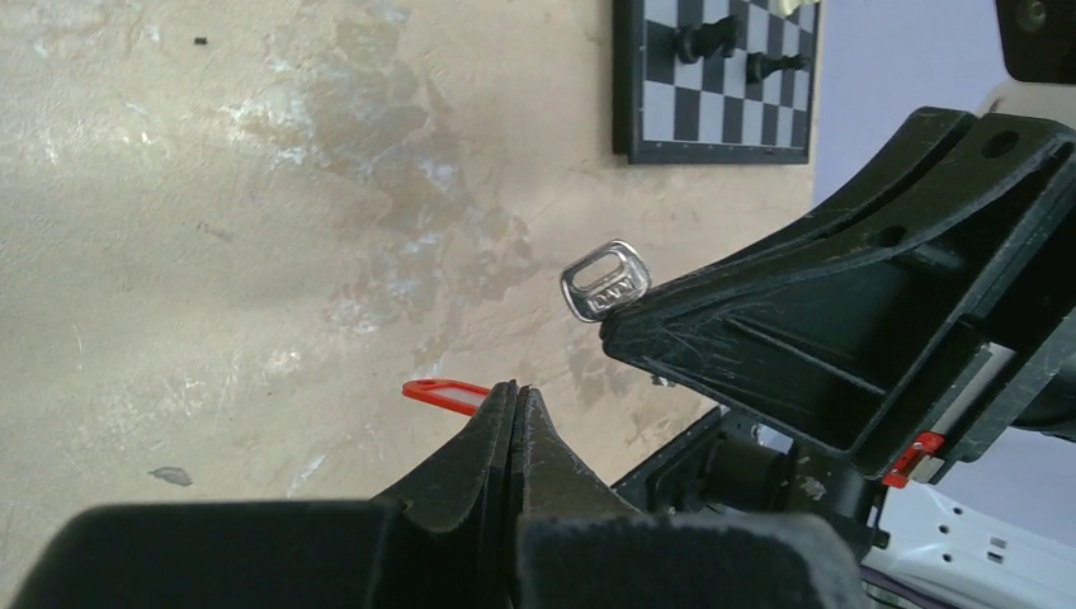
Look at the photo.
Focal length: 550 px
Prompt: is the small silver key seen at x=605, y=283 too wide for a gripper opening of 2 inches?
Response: No

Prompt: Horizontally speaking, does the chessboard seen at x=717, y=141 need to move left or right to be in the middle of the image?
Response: Left

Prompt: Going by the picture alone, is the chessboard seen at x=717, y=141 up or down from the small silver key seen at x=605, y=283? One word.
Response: Up

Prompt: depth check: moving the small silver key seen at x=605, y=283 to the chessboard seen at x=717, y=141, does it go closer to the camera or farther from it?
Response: Farther

